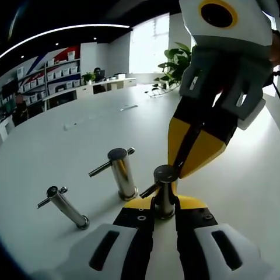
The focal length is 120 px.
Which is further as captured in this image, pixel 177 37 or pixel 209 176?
pixel 177 37

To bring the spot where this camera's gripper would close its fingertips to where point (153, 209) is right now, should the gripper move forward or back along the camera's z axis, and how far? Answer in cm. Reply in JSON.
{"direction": "back", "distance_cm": 2.8}

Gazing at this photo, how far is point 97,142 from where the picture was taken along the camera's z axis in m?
0.264

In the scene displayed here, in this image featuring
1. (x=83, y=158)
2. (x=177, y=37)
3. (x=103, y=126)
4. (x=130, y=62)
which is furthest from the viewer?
(x=130, y=62)

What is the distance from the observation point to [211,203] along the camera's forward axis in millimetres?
118

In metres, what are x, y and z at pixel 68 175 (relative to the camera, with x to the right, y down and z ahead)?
(-0.124, 0.058, 0.179)

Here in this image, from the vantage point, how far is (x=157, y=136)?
26.7 cm

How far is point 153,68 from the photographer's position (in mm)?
3137

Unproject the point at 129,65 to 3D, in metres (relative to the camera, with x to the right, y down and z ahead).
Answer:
(-0.488, -2.626, 3.835)

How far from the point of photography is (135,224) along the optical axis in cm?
6.4

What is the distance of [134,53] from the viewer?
3.494 m

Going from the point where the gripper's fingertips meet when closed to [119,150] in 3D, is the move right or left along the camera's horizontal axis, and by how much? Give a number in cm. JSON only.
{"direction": "left", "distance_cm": 4.4}

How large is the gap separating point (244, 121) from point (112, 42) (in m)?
5.995

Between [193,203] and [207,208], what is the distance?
0.013 m

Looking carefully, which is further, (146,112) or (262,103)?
(146,112)

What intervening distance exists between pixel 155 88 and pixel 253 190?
24.07 inches

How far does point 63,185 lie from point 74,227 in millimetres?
78

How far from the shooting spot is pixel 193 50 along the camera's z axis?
9.3 centimetres

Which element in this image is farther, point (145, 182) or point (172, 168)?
point (145, 182)

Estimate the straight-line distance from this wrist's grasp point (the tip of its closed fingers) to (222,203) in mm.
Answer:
78

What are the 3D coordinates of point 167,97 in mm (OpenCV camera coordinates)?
(144, -233, 629)

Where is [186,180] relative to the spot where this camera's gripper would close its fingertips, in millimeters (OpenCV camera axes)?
(41, -4, 46)

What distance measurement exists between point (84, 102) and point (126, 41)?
4.446 meters

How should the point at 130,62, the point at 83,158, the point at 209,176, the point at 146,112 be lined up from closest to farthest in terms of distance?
the point at 209,176, the point at 83,158, the point at 146,112, the point at 130,62

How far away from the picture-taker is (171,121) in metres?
0.104

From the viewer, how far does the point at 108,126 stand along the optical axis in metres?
0.333

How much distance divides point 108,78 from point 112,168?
3808 millimetres
